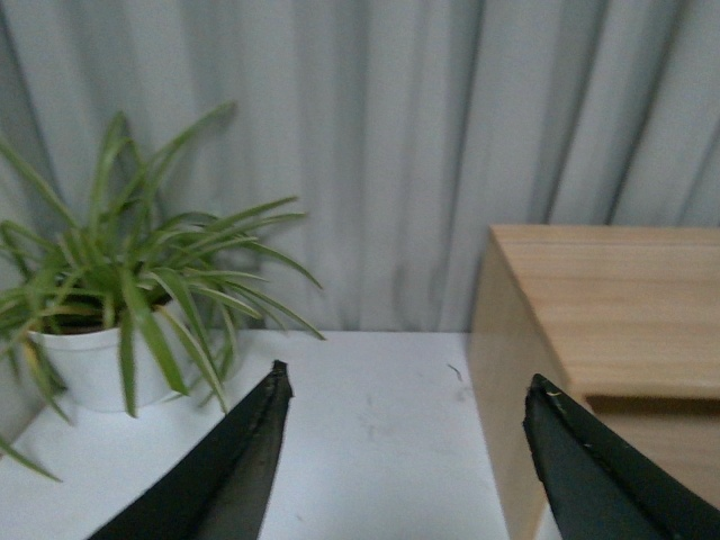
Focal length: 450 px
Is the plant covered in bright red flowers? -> No, it only has green leaves.
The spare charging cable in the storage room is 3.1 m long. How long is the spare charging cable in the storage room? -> The spare charging cable is 3.1 m long.
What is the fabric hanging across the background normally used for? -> Covering windows or dividing a space
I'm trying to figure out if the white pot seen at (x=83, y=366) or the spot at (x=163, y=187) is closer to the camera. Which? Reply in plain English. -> The nearer one is the white pot seen at (x=83, y=366).
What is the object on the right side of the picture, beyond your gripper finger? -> It is a light brown, wooden-looking box-like piece with an opening in its front.
